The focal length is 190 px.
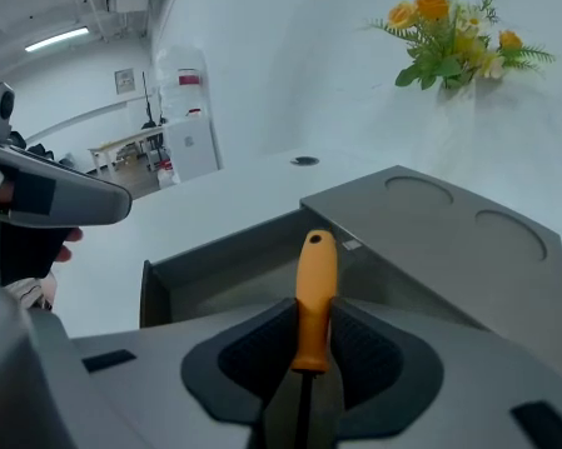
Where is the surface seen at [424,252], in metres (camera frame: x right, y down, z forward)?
(0.098, 0.021, 0.108)

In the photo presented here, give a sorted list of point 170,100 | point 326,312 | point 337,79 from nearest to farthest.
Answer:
point 326,312 → point 337,79 → point 170,100

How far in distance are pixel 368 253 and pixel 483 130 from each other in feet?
1.058

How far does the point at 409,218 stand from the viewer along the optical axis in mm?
139

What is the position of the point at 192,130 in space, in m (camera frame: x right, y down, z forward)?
(-0.570, -0.568, 1.073)

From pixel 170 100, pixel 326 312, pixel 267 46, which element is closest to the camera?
pixel 326 312

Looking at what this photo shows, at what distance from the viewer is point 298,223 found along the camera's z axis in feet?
0.605

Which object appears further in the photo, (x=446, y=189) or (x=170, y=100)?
(x=170, y=100)

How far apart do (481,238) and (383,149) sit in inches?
12.33

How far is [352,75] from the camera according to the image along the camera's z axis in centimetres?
32.7

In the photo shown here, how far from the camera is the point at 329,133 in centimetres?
45.5

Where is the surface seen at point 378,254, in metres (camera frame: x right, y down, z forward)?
(0.064, 0.021, 0.114)

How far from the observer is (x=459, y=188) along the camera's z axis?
0.165 meters

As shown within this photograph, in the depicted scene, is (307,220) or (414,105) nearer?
(307,220)

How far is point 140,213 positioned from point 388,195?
40.0 cm

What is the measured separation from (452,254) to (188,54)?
4.659ft

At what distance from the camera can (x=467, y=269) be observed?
0.087 metres

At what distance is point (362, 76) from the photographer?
1.022 ft

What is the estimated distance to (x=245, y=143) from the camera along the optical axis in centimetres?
84.2

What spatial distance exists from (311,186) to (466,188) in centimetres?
29.4

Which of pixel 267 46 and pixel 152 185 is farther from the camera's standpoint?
pixel 152 185

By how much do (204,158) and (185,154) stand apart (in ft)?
0.401

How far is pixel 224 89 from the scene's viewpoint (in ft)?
2.667
